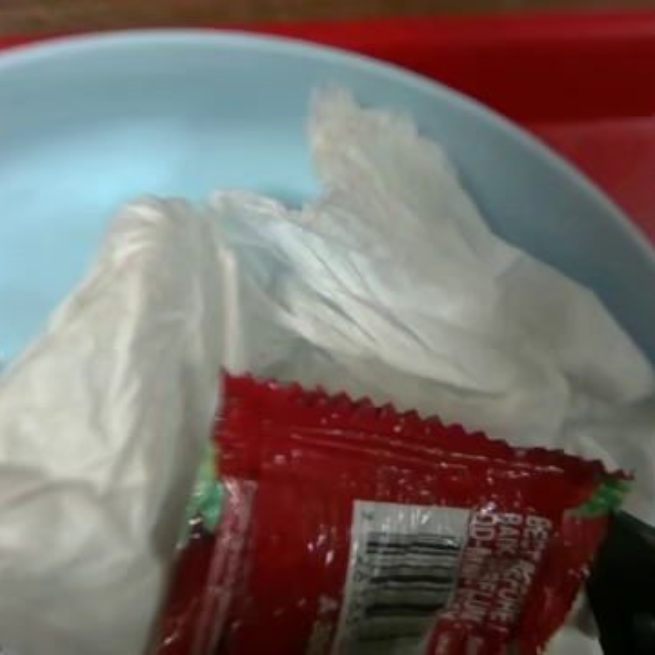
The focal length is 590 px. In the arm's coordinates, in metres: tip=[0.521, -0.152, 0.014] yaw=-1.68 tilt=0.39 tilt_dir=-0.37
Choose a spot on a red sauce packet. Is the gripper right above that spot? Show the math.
Red sauce packet: at (393, 535)
Spot straight below the gripper: (298, 538)
Error right in the picture ≈ 0.009 m
Error up in the picture ≈ 0.012 m
Picture right, in the arm's axes = (cos(yaw), sin(yaw)) = (cos(-1.68), sin(-1.68)) = (-0.109, -0.994)
Picture up, in the arm's axes = (-sin(yaw), cos(yaw)) = (0.994, -0.109)
Move = error right × picture right + error up × picture up = 0.009 × (-0.109, -0.994) + 0.012 × (0.994, -0.109) = (0.011, -0.010) m
Target = tip + move = (0.521, -0.152) + (0.011, -0.010) = (0.532, -0.162) m
Distance to move = √(0.011² + (-0.010)²) = 0.015 m
Lined up (within 0.02 m)? 0.015 < 0.02, so yes
